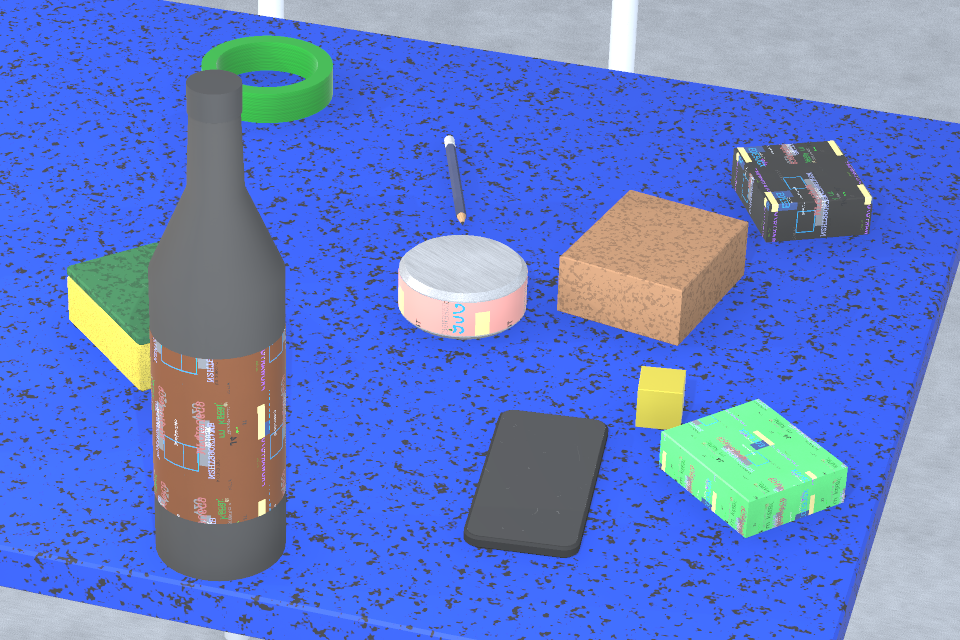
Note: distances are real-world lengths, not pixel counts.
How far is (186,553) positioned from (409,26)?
2.837 m

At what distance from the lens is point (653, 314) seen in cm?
198.2

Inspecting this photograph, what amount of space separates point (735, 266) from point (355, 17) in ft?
8.382

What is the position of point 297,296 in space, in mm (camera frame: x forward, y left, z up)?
(2024, 122, 16)

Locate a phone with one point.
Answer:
(537, 484)

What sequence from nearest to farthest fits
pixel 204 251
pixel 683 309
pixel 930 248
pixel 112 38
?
1. pixel 204 251
2. pixel 683 309
3. pixel 930 248
4. pixel 112 38

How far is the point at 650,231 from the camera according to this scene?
2.029 meters

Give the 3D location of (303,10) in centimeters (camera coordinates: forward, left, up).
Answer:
(455.5, 26.5, 46.4)

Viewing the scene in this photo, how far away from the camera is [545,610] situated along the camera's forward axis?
1.732 m

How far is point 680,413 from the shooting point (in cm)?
189.0

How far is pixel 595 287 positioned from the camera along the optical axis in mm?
1994

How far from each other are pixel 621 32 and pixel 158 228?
1.238 meters

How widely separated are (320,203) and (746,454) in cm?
44.1

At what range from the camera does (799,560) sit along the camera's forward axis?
1.782 metres

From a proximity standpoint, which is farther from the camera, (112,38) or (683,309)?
(112,38)

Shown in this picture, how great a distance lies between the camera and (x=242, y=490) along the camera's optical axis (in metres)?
1.718

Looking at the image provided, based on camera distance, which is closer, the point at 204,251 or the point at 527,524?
the point at 204,251

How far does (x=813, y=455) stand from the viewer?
6.002 ft
